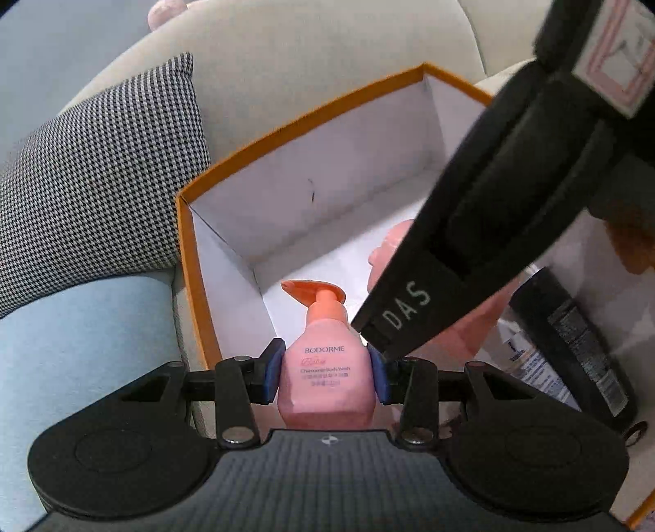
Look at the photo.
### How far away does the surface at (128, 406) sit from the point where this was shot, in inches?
Somewhere near 2.4 inches.

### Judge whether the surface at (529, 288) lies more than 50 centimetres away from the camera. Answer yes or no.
no

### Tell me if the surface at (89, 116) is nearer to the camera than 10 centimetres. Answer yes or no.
no

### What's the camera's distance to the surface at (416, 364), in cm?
It's 9.7 centimetres away.

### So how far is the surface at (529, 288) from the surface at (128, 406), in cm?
The distance is about 24.0 centimetres.

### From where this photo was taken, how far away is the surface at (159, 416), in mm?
I'd say 62 millimetres.

